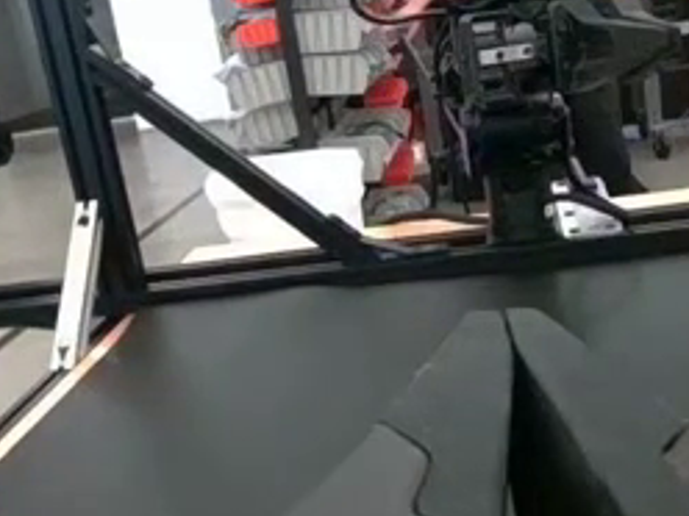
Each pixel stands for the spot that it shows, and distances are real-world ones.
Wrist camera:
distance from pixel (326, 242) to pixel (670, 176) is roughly 3195 mm
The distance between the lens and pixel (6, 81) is 4913 mm.
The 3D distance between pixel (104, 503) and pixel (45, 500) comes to 38 mm.
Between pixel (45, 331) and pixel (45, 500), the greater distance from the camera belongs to pixel (45, 331).
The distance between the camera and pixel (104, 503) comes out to 518 mm.
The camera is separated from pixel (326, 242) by 773 mm.
